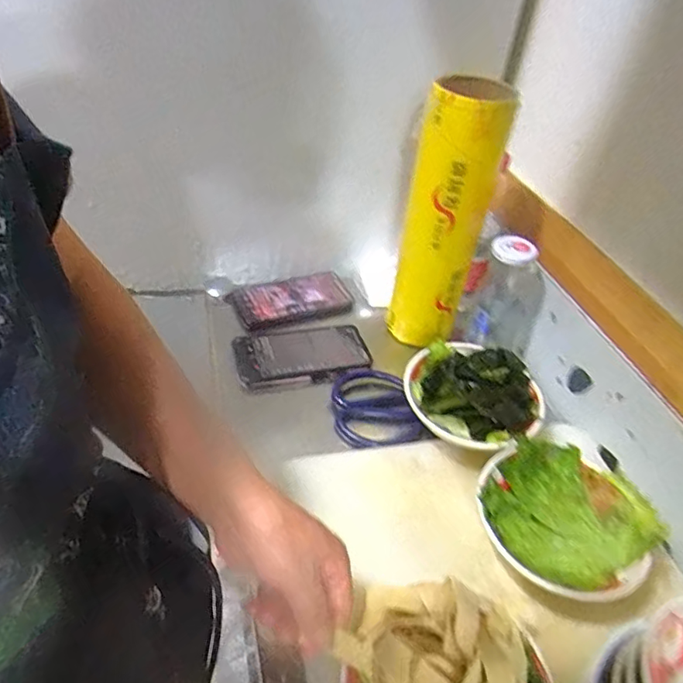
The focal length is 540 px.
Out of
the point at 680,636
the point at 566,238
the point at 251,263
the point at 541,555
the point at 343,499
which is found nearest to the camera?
the point at 680,636

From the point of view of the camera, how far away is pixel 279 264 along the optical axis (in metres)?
0.772

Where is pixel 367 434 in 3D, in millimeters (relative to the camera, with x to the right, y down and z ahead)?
(28, 102, 593)

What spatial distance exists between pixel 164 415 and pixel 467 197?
1.279ft

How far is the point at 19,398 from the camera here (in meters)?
0.206

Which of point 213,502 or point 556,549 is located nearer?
point 213,502

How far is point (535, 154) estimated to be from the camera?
785mm

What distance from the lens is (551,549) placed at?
0.469m

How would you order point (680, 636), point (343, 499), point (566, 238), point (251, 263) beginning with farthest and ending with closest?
point (251, 263) → point (566, 238) → point (343, 499) → point (680, 636)

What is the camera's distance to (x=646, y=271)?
23.19 inches

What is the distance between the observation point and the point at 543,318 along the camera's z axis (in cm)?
65.9

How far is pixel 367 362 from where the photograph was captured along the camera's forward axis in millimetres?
681

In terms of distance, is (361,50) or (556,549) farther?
(361,50)

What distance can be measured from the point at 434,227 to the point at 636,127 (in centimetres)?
21.4

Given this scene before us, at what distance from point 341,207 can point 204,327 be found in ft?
0.817

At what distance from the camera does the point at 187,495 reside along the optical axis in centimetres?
37.0

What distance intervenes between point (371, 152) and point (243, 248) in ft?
0.708

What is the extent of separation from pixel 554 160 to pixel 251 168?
0.408 m

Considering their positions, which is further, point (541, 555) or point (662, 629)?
point (541, 555)

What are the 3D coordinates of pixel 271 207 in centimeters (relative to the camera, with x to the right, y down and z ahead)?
(-9.2, -17.7, 71.8)

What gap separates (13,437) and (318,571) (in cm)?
21.8

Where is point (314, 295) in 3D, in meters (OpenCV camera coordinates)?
(-0.038, -0.064, 0.757)

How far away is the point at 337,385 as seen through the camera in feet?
2.095
